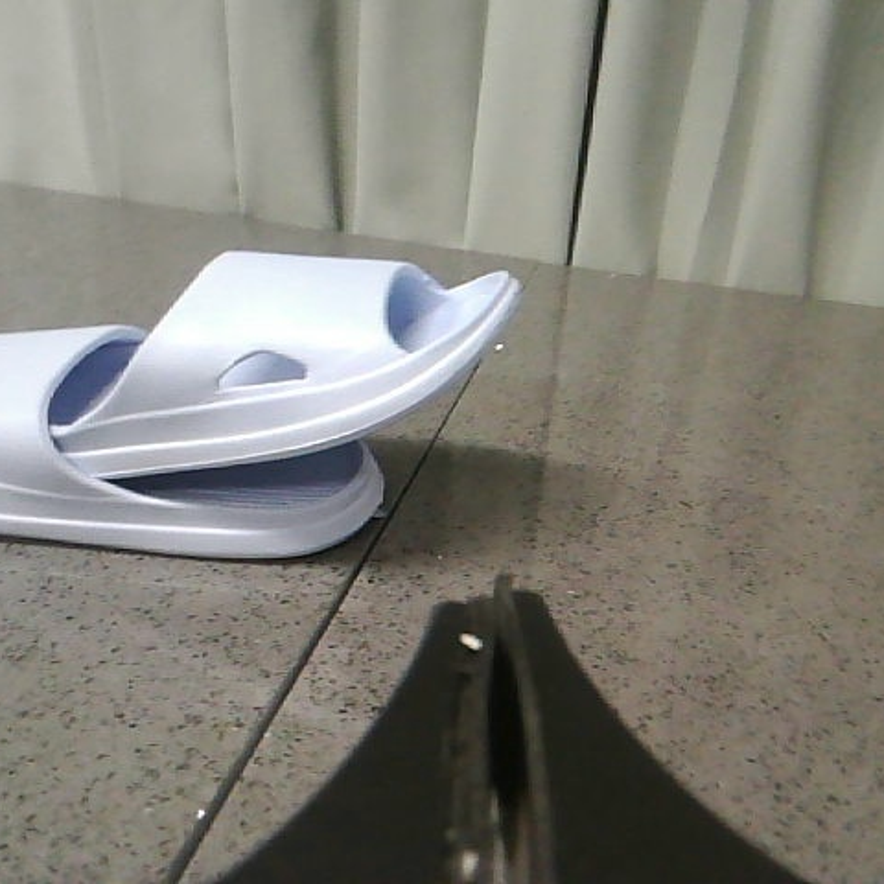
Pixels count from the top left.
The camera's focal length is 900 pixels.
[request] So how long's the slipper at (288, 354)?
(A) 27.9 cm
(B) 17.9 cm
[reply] (B) 17.9 cm
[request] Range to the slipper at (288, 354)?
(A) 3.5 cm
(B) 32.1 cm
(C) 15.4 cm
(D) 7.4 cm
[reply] (B) 32.1 cm
